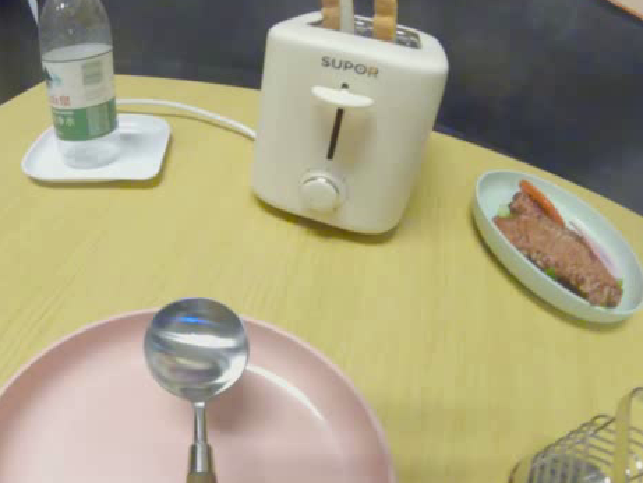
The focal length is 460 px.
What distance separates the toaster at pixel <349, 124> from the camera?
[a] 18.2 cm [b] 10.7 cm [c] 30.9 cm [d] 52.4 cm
c
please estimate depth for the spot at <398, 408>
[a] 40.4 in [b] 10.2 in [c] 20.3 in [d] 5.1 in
b
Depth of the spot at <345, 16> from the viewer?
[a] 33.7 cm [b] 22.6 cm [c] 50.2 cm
a
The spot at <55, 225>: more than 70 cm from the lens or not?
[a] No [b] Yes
a
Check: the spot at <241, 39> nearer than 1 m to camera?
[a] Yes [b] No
a
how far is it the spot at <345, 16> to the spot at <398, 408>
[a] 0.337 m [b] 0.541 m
a
